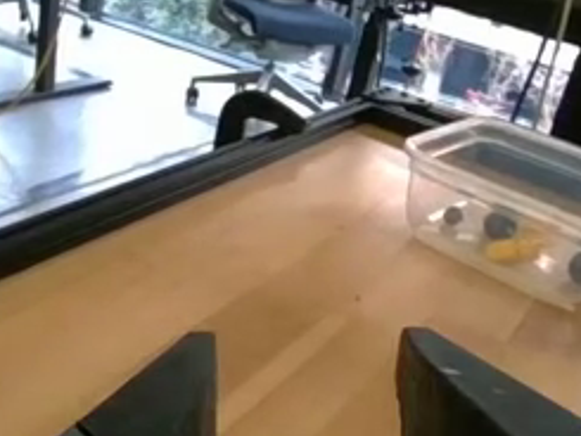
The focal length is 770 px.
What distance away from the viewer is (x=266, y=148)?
670mm

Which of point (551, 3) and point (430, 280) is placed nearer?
point (430, 280)

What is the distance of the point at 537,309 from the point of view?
0.533 metres

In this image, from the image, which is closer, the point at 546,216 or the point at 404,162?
the point at 546,216

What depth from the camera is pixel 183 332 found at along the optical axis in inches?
16.41

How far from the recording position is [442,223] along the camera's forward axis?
1.883 ft

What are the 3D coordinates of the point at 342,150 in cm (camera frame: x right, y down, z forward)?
(4.8, -6.4, 74.3)

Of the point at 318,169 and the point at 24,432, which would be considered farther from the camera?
the point at 318,169

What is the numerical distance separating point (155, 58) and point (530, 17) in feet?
9.114

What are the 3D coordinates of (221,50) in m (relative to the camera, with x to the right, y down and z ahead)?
(-0.335, -0.796, 3.668)

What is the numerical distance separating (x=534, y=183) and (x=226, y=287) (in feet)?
1.090

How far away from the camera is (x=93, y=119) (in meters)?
3.187

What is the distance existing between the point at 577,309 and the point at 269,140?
28.8 centimetres

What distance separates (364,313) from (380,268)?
6.6cm

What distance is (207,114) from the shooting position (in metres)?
3.546

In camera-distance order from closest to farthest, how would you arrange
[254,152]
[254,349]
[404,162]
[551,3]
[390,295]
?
[254,349]
[390,295]
[254,152]
[404,162]
[551,3]

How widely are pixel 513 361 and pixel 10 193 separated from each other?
2229 mm

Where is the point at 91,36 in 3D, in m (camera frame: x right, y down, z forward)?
(-0.976, -0.884, 3.704)

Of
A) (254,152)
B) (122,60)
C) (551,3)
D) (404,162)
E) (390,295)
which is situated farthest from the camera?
(122,60)

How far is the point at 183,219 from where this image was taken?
541 millimetres

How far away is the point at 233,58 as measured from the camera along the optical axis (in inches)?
144.20

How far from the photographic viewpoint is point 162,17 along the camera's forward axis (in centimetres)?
376.1

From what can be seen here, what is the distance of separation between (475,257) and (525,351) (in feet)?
0.332
